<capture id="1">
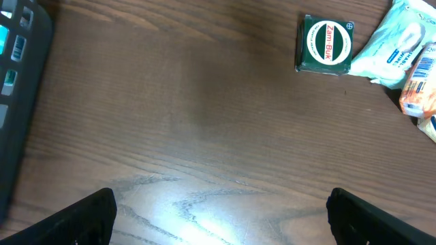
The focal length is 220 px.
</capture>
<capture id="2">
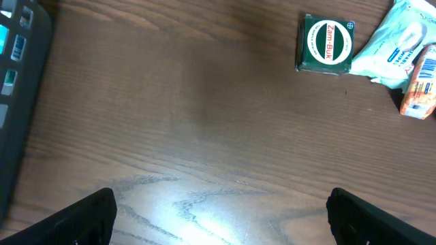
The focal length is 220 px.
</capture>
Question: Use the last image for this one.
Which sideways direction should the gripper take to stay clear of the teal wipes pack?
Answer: left

